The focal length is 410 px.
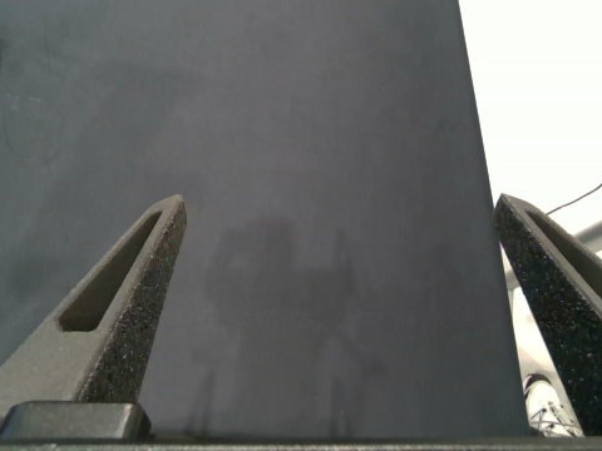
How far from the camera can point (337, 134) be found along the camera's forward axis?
441 millimetres

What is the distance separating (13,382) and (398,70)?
51.1cm

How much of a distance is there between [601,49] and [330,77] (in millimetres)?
466

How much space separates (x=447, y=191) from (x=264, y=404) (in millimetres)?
282

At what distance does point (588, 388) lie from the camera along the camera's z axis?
8.2 centimetres

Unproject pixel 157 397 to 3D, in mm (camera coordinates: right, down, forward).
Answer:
(-109, 131, 307)

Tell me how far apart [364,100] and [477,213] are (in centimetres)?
17.8

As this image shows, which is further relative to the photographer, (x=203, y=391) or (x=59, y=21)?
(x=59, y=21)

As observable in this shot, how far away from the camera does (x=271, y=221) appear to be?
0.385m

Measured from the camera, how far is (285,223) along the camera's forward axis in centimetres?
38.7

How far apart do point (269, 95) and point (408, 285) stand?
25.0cm

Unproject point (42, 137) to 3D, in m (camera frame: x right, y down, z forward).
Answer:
(-0.243, -0.083, 0.381)

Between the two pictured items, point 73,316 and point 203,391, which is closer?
point 73,316

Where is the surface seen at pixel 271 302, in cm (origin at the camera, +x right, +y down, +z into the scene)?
(-2.5, 6.7, 35.3)

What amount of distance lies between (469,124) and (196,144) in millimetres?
315

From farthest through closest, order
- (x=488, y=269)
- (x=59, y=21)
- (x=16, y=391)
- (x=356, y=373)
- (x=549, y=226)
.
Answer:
(x=59, y=21) → (x=488, y=269) → (x=356, y=373) → (x=549, y=226) → (x=16, y=391)

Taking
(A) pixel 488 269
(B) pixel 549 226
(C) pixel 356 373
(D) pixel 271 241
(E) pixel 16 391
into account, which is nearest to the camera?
(E) pixel 16 391

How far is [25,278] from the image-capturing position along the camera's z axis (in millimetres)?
327

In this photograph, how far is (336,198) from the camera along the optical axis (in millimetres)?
407

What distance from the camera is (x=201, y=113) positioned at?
0.423 metres

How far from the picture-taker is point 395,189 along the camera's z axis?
0.423m

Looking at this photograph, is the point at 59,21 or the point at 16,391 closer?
the point at 16,391

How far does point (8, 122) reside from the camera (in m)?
0.382
